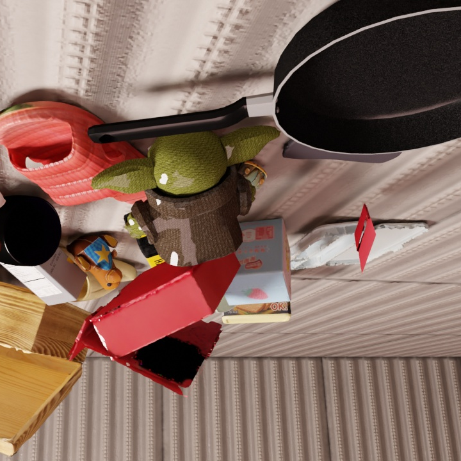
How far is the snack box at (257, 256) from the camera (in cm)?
83.7
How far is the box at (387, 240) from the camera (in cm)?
93.1
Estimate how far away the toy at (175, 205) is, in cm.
58.1
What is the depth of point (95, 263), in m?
0.856
